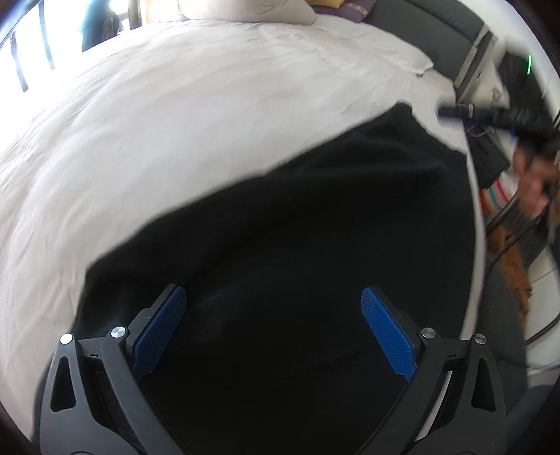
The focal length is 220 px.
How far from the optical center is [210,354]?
0.378ft

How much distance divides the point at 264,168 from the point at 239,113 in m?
0.097

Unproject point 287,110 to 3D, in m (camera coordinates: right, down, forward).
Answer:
(0.014, -0.151, 0.252)

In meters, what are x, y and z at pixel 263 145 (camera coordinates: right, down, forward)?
(-0.014, -0.086, 0.215)

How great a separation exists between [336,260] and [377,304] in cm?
5.8

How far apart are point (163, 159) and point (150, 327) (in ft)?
0.554

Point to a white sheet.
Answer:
(192,122)

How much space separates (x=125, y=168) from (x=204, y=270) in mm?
141

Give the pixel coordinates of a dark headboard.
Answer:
[430, 27]

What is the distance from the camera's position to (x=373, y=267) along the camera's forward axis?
0.151 metres

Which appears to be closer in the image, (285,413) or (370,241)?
(285,413)

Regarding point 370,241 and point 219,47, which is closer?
point 370,241

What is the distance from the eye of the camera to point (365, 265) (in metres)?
0.151

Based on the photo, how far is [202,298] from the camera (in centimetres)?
13.2

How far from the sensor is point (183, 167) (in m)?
0.187

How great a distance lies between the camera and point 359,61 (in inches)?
18.44

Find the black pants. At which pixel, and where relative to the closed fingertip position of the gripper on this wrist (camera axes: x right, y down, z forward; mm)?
(298,238), offset (16, -28, 26)

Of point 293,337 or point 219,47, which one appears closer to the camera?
point 293,337

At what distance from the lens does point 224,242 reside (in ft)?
0.476

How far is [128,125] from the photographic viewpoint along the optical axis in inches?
7.80
